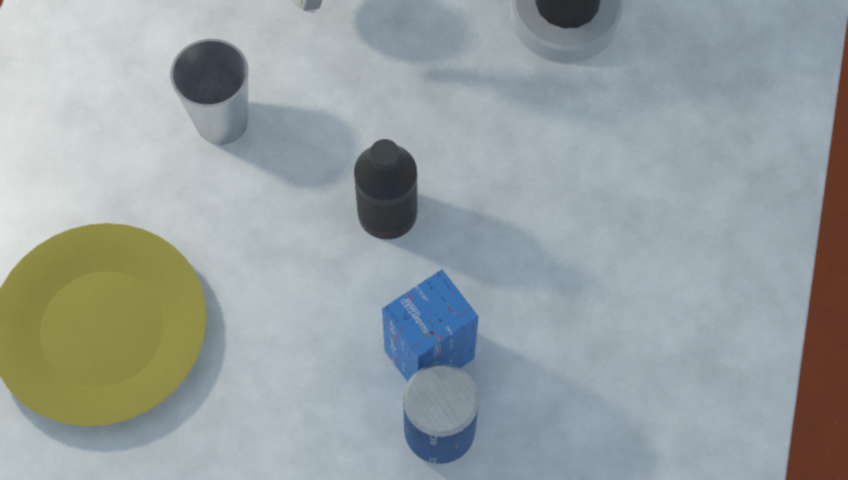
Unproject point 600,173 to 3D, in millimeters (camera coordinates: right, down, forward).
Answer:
(197, -74, 1689)

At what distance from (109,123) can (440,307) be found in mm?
478

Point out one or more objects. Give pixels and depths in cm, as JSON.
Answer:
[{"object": "bottle", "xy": [386, 190], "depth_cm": 155.6}, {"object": "can", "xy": [440, 413], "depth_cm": 146.3}]

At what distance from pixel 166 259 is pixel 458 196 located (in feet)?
1.073

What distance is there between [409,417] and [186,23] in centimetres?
58.3

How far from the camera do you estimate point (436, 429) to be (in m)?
1.457

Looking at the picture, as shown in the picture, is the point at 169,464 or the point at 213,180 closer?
the point at 169,464

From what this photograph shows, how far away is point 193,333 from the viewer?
1.592 metres

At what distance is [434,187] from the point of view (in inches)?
66.20

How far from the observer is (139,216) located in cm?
166.6

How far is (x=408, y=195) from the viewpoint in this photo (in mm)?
1576

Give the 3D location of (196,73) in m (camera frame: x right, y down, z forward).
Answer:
(-0.250, -0.183, 1.664)

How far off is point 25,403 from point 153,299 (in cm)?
17.2

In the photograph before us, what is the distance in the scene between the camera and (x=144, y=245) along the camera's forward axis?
163.3cm

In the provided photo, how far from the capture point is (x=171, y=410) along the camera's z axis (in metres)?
1.578

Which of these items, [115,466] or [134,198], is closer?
[115,466]

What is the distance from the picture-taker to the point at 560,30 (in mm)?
1722
